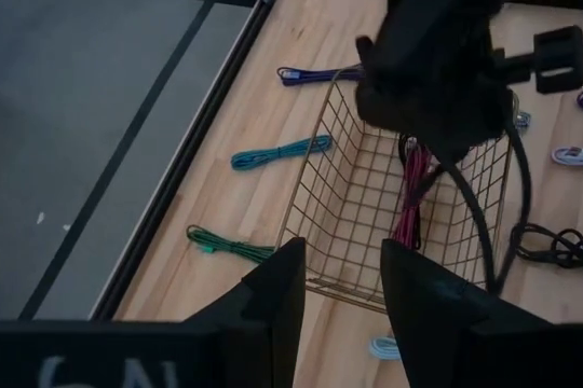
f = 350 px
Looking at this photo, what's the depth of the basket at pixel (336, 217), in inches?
20.2
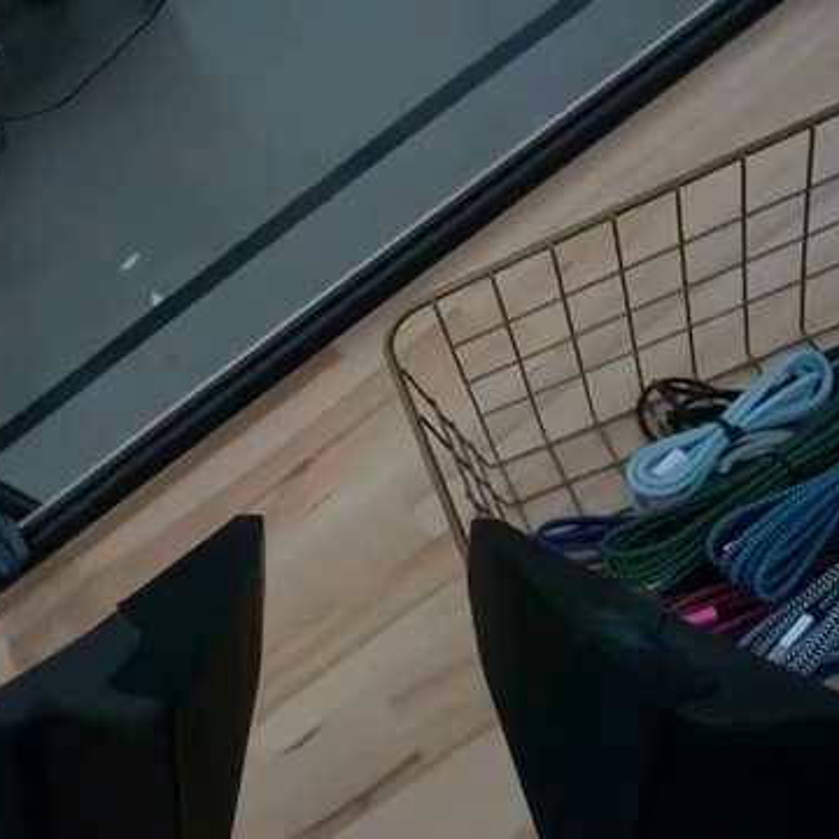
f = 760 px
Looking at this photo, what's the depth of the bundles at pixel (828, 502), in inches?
12.5
